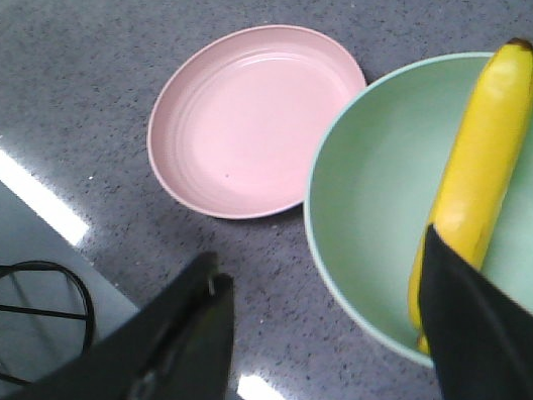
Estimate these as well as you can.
The fingertips would draw level with the plate located at (x=240, y=118) after a forward move of 13 inches.
The banana appears at a camera distance of 12 inches.
Relative to my fingers, the plate located at (x=240, y=118) is on my left.
